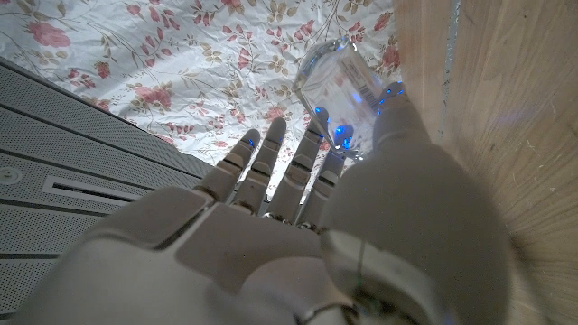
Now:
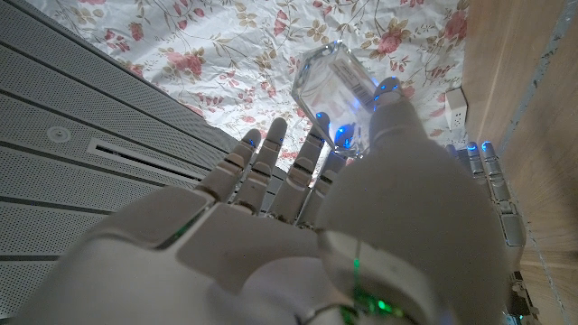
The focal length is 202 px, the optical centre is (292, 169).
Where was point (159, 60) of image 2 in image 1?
[126, 94]
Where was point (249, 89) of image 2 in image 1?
[219, 117]
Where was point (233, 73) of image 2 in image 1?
[202, 103]
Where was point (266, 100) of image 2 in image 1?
[236, 125]
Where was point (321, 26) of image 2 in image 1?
[280, 60]
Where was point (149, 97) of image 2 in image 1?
[116, 129]
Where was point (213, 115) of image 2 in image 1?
[184, 142]
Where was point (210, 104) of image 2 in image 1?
[181, 132]
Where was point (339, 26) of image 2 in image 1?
[295, 60]
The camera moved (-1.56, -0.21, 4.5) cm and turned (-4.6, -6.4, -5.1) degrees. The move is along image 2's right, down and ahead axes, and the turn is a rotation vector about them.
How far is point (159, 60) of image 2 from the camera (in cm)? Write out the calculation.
In image 1: (126, 94)
Lens distortion: small, but non-square pixels can throw off triangulation
Estimated depth ≈ 57.2 cm
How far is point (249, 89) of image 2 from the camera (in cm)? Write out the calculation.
In image 1: (219, 117)
Lens distortion: small, but non-square pixels can throw off triangulation
Estimated depth ≈ 63.2 cm
